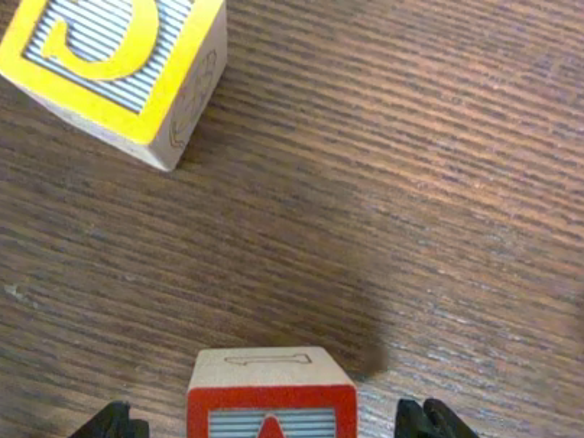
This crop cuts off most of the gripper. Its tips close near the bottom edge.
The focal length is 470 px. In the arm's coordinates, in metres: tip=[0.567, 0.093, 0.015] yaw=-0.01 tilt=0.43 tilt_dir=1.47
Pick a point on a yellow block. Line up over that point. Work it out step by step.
Yellow block: pixel (112, 58)
Spot straight below the gripper: (243, 431)
Gap right in the image ≈ -0.025 m
Gap up in the image ≈ 0.071 m
Image right, in the arm's axes = (cos(yaw), sin(yaw)) = (cos(-0.01), sin(-0.01)) = (1.000, -0.010)
Image up, in the arm's axes = (-sin(yaw), cos(yaw)) = (0.010, 1.000)
Move = gap right × image right + gap up × image up = -0.025 × (1.000, -0.010) + 0.071 × (0.010, 1.000) = (-0.024, 0.071) m
New position = tip + move = (0.567, 0.093) + (-0.024, 0.071) = (0.543, 0.164) m
Length of the move = √((-0.024)² + 0.071²) = 0.075 m
Lined up before moving (within 0.02 m)? 0.075 ≥ 0.02, so no
